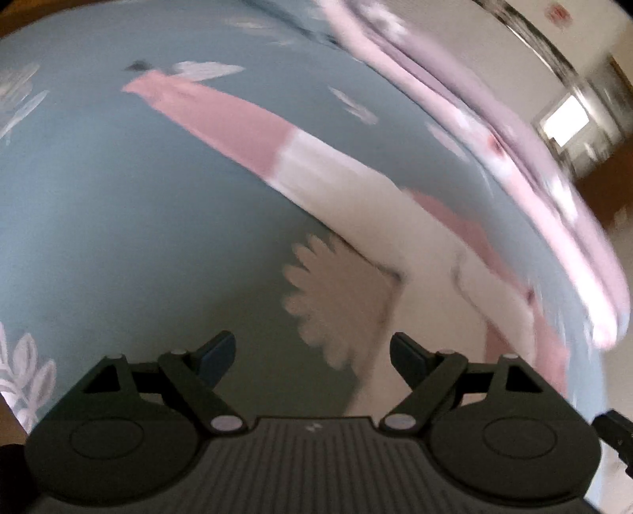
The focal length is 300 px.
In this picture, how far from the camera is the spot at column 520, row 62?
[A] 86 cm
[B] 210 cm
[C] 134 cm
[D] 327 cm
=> [C]
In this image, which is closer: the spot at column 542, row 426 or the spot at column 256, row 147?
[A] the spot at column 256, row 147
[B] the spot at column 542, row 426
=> [B]
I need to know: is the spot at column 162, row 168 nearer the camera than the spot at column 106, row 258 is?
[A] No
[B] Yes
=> [A]
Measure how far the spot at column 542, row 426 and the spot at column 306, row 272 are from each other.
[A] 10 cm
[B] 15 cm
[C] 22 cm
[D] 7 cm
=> [C]
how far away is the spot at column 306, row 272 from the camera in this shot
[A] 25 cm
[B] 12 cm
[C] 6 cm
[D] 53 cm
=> [A]
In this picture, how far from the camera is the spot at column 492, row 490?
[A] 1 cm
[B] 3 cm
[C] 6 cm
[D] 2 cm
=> [B]
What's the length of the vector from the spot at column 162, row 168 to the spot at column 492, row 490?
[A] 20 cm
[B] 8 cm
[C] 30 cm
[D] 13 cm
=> [C]
